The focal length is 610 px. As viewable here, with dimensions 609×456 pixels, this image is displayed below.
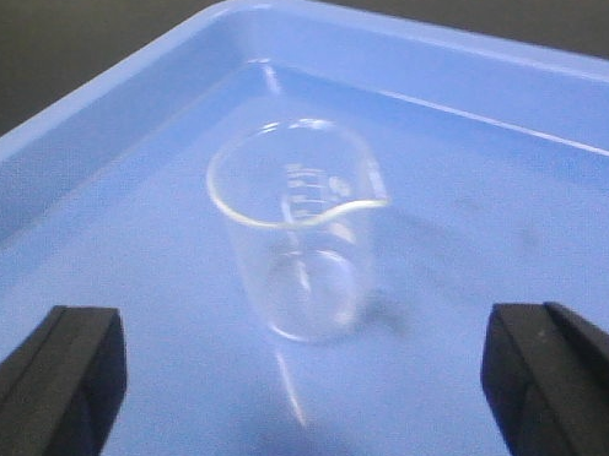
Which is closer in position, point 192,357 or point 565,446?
point 565,446

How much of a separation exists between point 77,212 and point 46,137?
33 millimetres

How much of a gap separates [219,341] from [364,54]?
0.511 ft

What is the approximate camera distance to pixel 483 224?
225mm

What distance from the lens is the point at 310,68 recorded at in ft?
1.00

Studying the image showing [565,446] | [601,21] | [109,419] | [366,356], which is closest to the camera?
[565,446]

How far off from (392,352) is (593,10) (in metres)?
0.25

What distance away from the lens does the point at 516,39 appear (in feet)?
1.04

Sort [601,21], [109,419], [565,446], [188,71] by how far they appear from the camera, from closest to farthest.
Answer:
[565,446], [109,419], [188,71], [601,21]

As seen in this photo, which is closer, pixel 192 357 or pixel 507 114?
pixel 192 357

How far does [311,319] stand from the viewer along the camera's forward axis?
0.20 m

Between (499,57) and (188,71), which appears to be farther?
(188,71)

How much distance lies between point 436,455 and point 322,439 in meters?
0.03

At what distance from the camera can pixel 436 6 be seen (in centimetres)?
35.2

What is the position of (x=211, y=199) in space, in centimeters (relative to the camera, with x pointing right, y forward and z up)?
(-3.8, 24.8, 1.2)

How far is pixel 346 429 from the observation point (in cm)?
17.7

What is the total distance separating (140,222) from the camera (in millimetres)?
241

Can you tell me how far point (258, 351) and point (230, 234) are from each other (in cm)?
5.3

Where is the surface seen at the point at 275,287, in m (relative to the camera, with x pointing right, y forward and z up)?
(-0.010, 0.214, -0.021)

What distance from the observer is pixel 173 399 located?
0.620ft

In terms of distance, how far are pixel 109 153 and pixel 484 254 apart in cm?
16.5

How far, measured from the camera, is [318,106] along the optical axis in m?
0.28

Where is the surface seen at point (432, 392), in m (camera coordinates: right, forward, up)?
(0.038, 0.183, -0.048)
